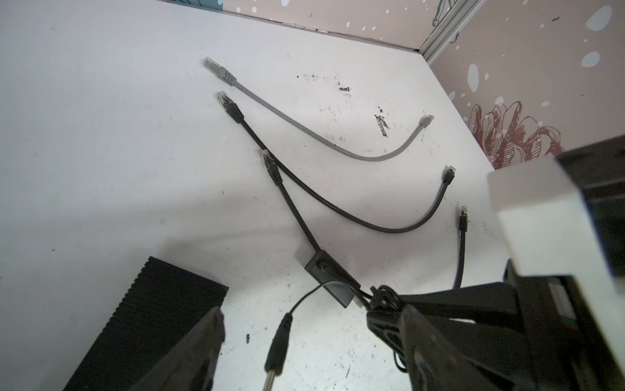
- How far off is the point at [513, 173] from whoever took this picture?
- 8.2 cm
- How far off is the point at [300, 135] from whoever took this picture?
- 31.9 cm
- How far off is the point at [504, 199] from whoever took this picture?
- 7.4 cm
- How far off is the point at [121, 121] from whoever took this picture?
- 23.1 cm
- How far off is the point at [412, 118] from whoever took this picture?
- 45.9 cm
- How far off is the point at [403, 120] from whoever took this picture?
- 44.2 cm
